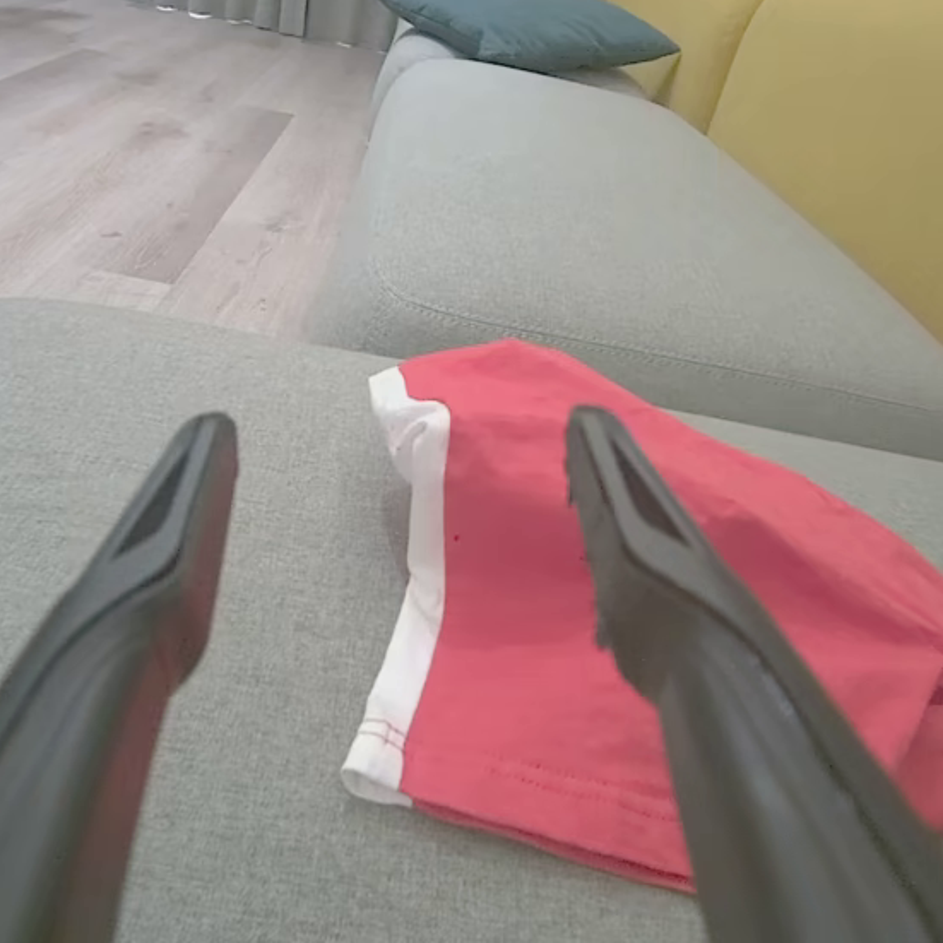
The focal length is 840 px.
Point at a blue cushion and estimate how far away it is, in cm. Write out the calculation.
Location: (536, 24)
Edge pixels: (394, 11), (668, 38)
Size in the image = sqrt((668 - 394)^2 + (38 - 11)^2) = 275 px
Actual size: about 57.4 cm
Distance from the camera = focal length * actual size / size in the image = 840 * 57.4 / 275 = 175.3 cm
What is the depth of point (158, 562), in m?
0.081
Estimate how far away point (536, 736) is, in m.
0.239
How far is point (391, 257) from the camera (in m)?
0.692
